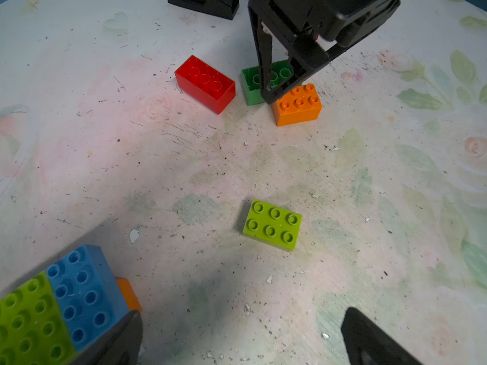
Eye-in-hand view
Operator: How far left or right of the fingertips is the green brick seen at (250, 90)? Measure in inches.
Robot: Right 0.3 inches.
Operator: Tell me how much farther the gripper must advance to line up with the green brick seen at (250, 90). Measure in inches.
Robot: 7.3 inches.
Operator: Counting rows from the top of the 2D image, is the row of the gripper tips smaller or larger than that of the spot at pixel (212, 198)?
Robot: Larger.
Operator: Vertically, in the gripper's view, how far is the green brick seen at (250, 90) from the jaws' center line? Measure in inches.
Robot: Up 3.3 inches.
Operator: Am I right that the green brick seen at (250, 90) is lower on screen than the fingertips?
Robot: No.
